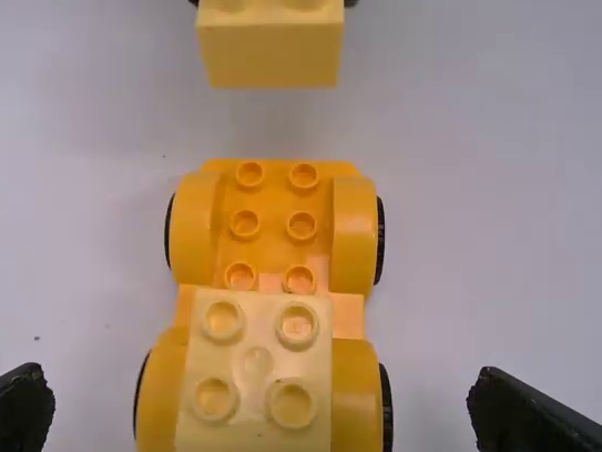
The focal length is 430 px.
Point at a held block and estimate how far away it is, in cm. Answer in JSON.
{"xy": [271, 52], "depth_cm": 9.6}
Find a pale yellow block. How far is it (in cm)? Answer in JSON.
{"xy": [255, 451], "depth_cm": 8.6}
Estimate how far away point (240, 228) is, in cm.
12.5
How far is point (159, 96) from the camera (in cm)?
17.4
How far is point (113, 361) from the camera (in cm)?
13.3
